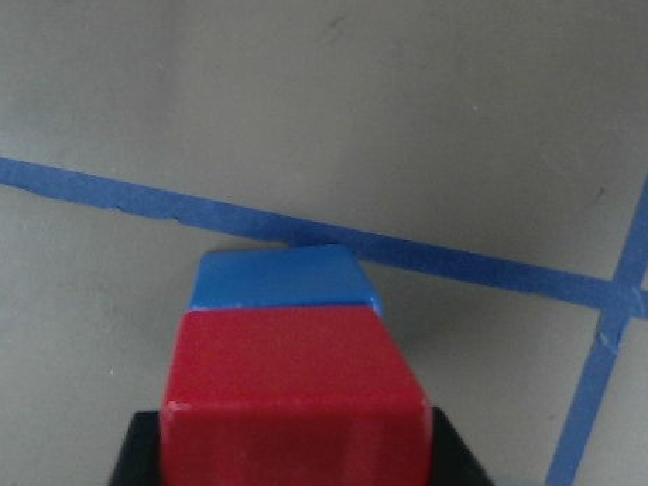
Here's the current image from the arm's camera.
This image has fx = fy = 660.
Distance from the fingertips to the red block at (298, 414): 1.5 inches.
